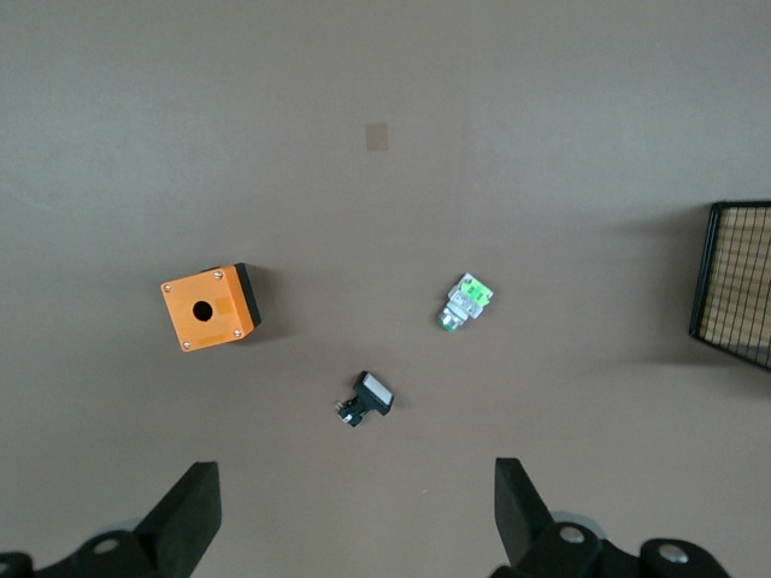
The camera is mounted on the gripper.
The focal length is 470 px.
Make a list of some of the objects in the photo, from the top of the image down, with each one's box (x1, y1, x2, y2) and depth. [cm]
1. black wire basket: [689, 201, 771, 370]; 50.4 cm
2. orange box: [160, 263, 260, 353]; 48.8 cm
3. green and white connector: [439, 273, 494, 331]; 51.7 cm

